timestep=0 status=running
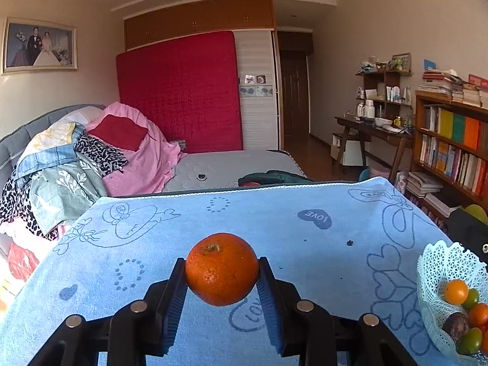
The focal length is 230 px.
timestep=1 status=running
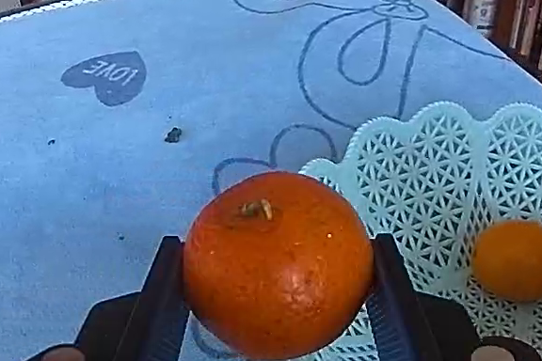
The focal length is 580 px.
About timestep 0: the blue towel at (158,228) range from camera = 41.2 cm
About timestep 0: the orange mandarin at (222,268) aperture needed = 3.6 cm
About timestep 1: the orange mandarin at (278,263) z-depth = 10.1 cm
